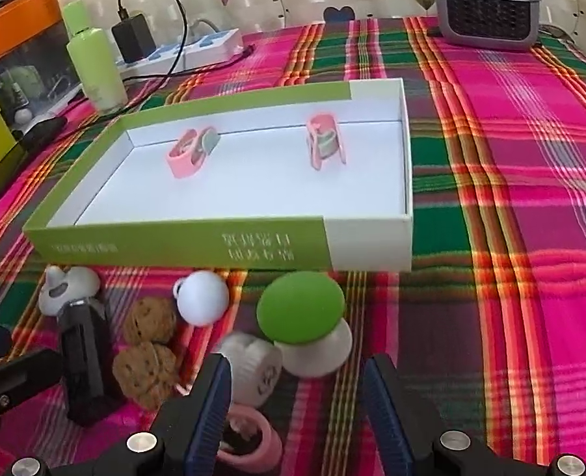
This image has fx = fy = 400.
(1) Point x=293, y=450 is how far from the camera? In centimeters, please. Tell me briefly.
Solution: The distance from the camera to point x=293, y=450 is 13.5 centimeters.
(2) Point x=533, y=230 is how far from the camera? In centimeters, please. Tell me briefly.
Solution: The distance from the camera to point x=533, y=230 is 18.4 centimeters.
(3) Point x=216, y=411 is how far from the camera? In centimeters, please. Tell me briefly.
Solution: The distance from the camera to point x=216, y=411 is 9.3 centimeters.
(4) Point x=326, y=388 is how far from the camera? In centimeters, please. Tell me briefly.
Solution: The distance from the camera to point x=326, y=388 is 15.2 centimeters.
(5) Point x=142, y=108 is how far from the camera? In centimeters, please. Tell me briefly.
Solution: The distance from the camera to point x=142, y=108 is 42.0 centimeters.
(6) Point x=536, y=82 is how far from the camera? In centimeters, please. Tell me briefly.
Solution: The distance from the camera to point x=536, y=82 is 30.4 centimeters.
